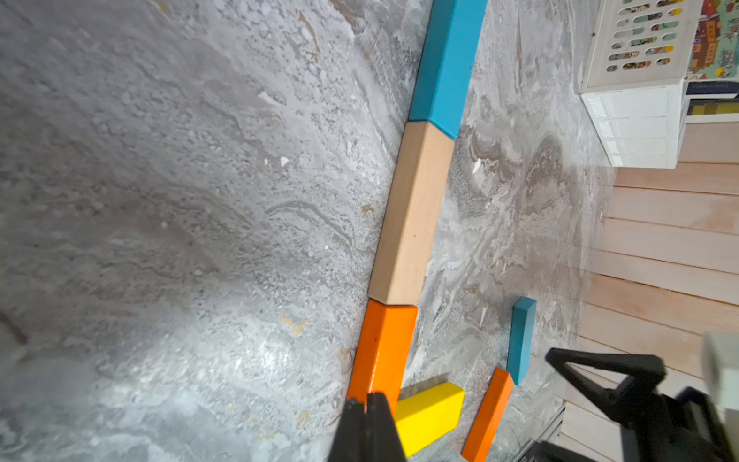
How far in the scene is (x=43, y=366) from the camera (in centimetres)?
8.3

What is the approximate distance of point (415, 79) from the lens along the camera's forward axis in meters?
0.17

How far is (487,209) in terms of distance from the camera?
257mm

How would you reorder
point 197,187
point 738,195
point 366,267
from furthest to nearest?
point 738,195 → point 366,267 → point 197,187

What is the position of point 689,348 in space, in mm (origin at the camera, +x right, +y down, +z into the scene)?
(599, 204, 600)

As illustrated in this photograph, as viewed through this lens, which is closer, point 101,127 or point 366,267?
point 101,127

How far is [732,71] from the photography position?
34.6 centimetres

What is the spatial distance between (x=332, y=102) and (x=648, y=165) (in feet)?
2.19

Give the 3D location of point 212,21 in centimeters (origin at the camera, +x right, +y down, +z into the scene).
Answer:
(-4.9, -6.1, 9.7)

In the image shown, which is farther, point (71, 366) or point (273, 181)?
point (273, 181)

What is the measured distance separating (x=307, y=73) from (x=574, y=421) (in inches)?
34.33

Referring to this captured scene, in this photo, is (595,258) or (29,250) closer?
(29,250)

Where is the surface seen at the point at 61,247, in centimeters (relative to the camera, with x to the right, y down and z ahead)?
(-8.1, 0.4, 8.1)

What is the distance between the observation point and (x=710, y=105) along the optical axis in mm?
499

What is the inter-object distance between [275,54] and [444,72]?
0.09 meters

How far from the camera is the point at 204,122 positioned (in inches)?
3.93

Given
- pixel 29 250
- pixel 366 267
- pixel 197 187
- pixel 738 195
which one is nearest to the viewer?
pixel 29 250

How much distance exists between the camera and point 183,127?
3.78 inches

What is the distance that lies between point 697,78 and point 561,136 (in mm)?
169

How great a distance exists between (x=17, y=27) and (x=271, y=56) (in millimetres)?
63

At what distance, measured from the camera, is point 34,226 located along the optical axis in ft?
0.25

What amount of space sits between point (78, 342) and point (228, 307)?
0.04m

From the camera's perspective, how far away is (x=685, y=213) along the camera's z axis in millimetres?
626
